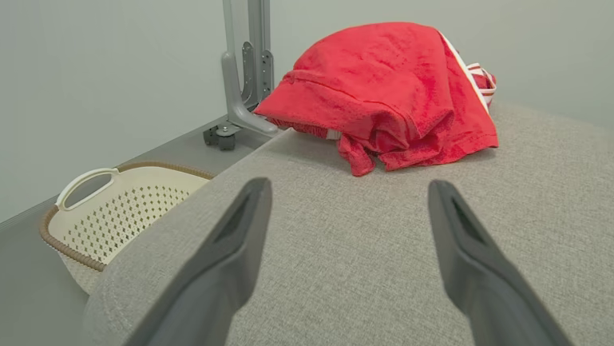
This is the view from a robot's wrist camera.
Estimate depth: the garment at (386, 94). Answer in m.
0.339 m
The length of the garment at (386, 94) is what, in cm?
22.2 cm
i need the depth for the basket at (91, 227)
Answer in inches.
25.6 in
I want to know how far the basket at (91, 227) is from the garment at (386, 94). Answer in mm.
578 mm
